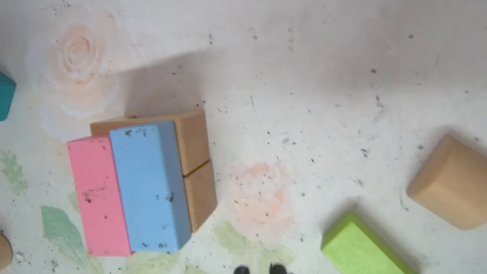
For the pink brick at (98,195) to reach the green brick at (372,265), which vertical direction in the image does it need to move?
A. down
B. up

A.

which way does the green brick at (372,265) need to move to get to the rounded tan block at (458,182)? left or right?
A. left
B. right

B.

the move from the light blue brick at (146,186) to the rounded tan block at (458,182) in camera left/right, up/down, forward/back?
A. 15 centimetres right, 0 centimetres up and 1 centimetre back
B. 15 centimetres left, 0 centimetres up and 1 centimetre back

A.

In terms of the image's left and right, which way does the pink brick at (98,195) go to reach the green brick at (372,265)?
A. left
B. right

B.

